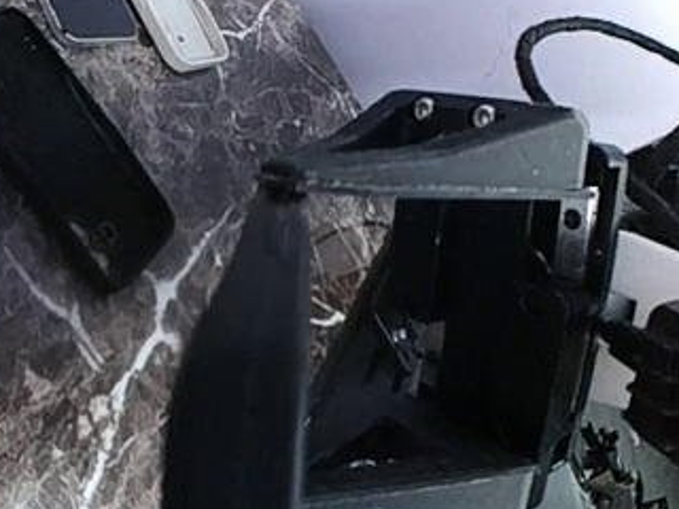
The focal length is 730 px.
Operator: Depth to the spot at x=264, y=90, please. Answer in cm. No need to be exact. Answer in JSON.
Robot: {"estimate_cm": 56}
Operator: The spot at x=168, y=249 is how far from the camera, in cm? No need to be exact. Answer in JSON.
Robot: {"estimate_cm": 39}
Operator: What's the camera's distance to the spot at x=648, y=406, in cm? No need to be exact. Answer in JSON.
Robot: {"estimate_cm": 16}
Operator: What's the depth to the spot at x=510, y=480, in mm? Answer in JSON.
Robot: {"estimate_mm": 190}
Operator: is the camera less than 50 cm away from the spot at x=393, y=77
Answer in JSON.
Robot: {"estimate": false}
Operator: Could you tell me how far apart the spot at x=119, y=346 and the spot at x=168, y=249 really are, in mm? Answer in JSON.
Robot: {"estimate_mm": 76}
